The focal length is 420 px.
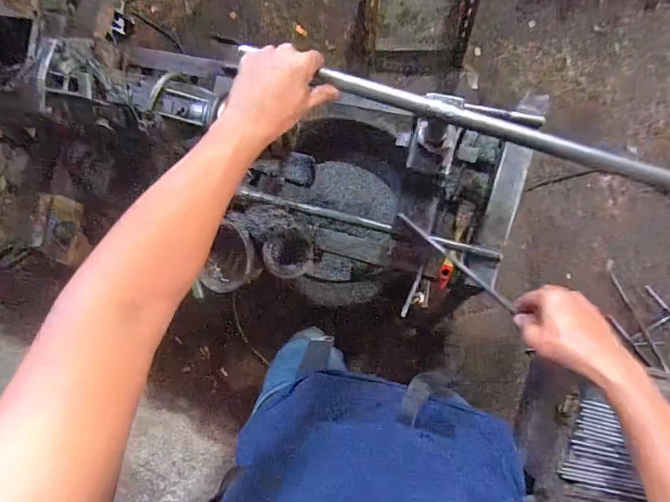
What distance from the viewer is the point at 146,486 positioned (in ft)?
2.75

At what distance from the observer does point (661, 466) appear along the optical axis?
1.193 ft

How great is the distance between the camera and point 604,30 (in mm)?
1350

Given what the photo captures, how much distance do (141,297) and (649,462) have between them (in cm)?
44.5

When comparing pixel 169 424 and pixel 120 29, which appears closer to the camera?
pixel 169 424

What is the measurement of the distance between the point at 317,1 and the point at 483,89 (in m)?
0.61

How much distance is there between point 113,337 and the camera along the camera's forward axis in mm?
252

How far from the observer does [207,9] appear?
1507 mm

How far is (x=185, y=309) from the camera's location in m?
1.38

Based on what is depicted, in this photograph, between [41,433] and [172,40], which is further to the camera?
[172,40]

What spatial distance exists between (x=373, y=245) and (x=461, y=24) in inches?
35.97

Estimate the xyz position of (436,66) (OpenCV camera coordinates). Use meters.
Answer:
(0.310, -0.570, 1.395)

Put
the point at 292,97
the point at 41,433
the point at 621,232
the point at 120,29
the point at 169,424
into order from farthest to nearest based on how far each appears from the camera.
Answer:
the point at 120,29 → the point at 621,232 → the point at 169,424 → the point at 292,97 → the point at 41,433

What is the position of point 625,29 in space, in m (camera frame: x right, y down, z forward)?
(0.824, -0.627, 1.341)

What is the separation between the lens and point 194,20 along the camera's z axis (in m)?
1.51

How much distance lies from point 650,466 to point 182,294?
0.43m

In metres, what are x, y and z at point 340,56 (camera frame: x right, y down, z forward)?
(0.010, -0.644, 1.459)

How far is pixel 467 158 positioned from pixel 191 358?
3.633 ft

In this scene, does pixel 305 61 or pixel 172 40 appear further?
pixel 172 40

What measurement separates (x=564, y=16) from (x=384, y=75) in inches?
21.09

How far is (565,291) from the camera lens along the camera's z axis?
0.48 m

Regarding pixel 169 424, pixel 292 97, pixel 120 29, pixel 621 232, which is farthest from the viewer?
pixel 120 29

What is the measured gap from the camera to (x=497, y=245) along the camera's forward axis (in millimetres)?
649
